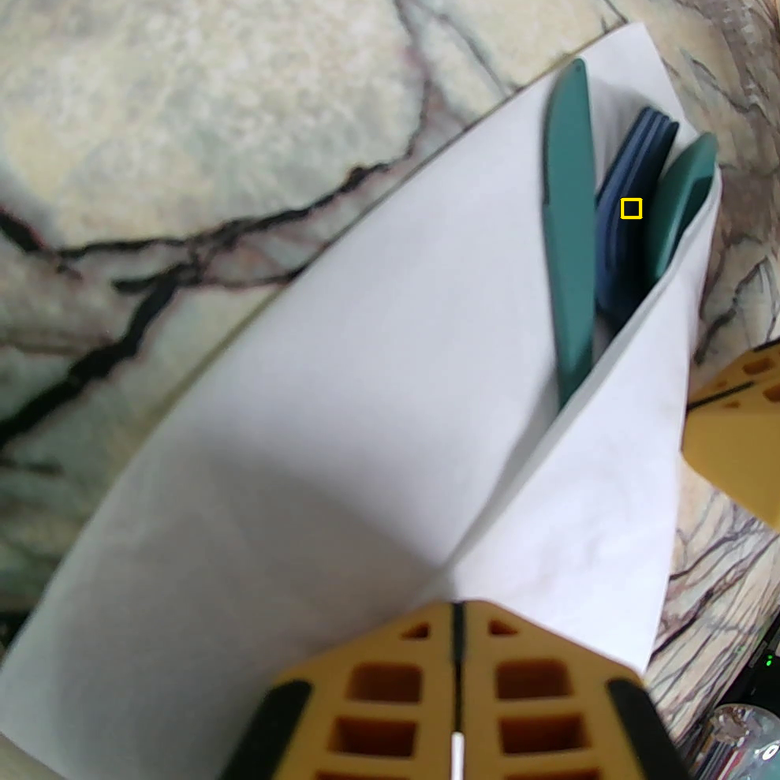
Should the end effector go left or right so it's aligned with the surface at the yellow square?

Right

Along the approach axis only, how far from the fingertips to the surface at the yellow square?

5.1 cm

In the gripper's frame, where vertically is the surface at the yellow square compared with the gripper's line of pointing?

Up by 6.3 cm

